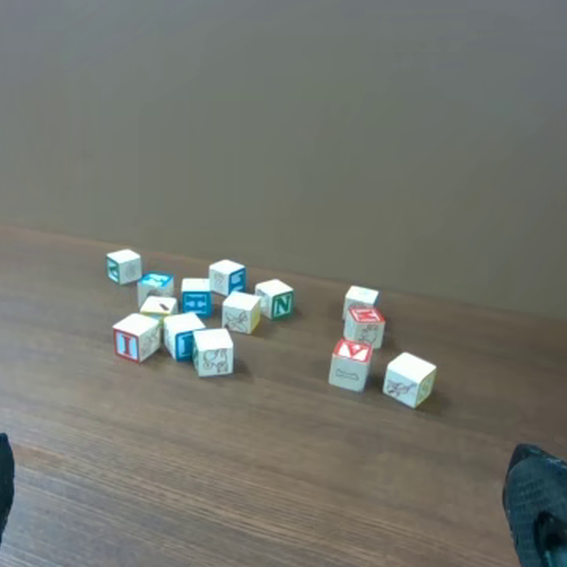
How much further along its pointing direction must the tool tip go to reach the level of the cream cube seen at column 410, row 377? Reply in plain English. Still 0.274 meters.
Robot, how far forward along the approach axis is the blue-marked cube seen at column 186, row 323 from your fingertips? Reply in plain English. 0.337 meters forward.
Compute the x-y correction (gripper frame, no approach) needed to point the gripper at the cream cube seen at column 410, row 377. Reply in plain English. In the gripper frame, pointing the fingers straight at the cream cube seen at column 410, row 377 calls for a shift of 0.120 meters to the right and 0.171 meters down.
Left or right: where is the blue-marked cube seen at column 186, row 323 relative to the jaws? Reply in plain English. From what I can see, left.
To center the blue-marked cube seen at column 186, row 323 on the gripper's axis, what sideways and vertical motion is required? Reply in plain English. Move the gripper 0.069 meters to the left and 0.157 meters down.
